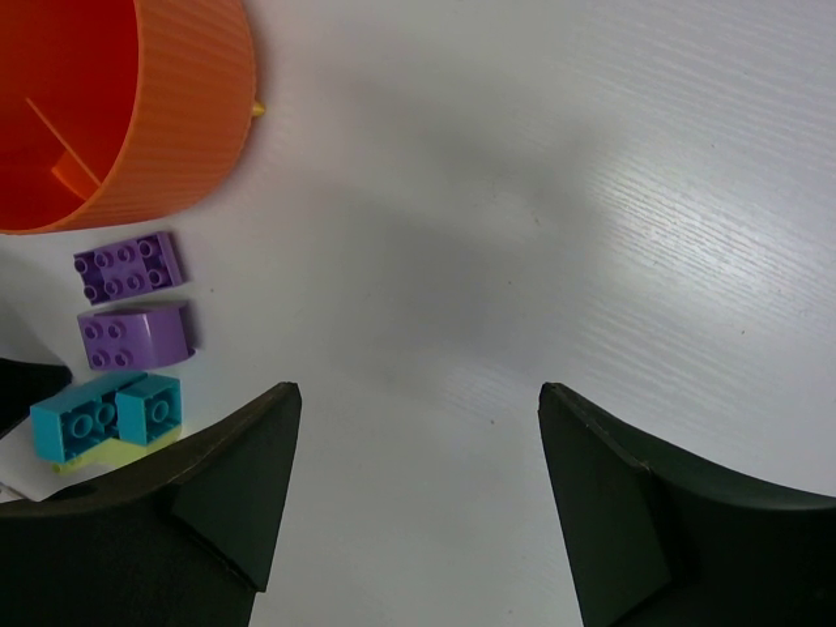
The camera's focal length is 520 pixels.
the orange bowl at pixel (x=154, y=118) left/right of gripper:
Left.
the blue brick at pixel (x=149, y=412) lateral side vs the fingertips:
Left.
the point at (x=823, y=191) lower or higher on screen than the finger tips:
Higher.
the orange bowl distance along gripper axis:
9.8 cm.
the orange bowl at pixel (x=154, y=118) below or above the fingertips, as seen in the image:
Above.
